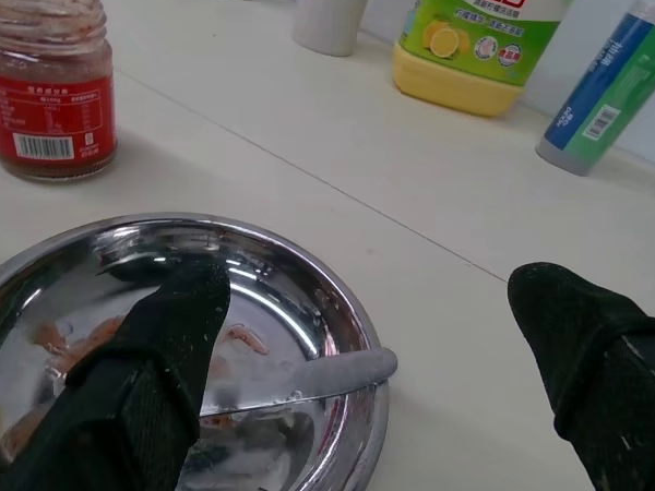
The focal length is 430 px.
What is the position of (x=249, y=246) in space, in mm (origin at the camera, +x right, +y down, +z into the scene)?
(-35, 0, 194)

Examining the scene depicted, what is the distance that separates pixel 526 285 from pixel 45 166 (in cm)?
22.7

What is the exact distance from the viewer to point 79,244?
17.0 centimetres

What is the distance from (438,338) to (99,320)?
0.150 metres

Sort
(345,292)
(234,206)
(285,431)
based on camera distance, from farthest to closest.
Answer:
(234,206)
(345,292)
(285,431)

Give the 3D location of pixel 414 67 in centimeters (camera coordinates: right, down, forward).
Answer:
(8.9, -18.3, 43.9)

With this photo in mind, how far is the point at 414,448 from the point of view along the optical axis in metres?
0.162

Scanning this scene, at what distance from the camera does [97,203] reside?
0.217 metres

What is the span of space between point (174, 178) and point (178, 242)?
7.5 centimetres

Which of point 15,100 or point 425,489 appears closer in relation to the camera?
point 425,489

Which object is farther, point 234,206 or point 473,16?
point 473,16

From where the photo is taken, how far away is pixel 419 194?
0.317 m

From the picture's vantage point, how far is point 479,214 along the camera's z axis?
1.049 ft

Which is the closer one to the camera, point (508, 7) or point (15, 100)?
point (15, 100)

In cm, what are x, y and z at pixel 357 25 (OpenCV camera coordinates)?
(3.4, -25.2, 49.0)

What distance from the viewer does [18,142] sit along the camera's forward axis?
203mm

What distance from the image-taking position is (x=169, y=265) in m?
0.189

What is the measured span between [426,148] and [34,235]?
0.301 m

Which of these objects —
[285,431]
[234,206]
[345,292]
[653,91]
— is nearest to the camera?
[285,431]

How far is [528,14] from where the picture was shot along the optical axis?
0.408 metres

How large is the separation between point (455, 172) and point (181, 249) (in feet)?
0.819

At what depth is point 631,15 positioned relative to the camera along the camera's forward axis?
14.33 inches

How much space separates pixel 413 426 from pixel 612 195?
0.372 meters
